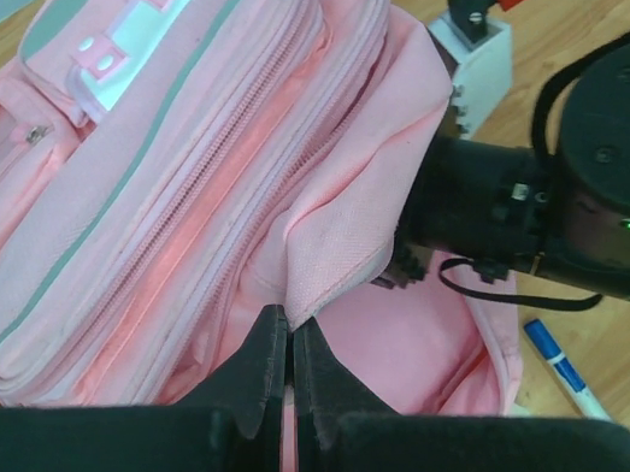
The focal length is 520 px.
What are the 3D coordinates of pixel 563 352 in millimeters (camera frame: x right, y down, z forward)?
(197, 93, 419)

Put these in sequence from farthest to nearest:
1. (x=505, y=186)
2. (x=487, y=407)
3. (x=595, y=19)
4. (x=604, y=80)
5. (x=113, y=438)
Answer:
(x=595, y=19) → (x=487, y=407) → (x=505, y=186) → (x=604, y=80) → (x=113, y=438)

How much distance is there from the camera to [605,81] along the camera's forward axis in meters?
0.16

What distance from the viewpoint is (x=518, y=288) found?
1.445 feet

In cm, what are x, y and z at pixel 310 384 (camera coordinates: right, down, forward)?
(-0.1, 2.6, 9.0)

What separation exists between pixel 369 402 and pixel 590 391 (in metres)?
0.40

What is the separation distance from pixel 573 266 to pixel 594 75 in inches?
3.49

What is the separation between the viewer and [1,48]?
476mm

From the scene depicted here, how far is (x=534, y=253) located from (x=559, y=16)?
35.8 centimetres

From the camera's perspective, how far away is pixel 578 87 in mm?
165

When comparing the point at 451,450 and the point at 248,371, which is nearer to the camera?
the point at 451,450

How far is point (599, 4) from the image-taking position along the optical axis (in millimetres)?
494

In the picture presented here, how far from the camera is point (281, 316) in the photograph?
131 mm

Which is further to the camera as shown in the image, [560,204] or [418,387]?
[418,387]

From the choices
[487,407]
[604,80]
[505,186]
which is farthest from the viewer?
[487,407]

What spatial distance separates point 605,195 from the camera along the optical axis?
153 mm

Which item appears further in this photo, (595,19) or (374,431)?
(595,19)

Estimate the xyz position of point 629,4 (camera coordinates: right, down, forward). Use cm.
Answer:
(28.8, -21.2, 49.5)

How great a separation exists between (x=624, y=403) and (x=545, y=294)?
0.11 metres

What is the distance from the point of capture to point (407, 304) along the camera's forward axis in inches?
15.68

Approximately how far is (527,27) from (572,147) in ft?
1.26

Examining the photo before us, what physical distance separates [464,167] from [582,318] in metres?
0.27

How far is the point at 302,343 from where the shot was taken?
0.365 feet
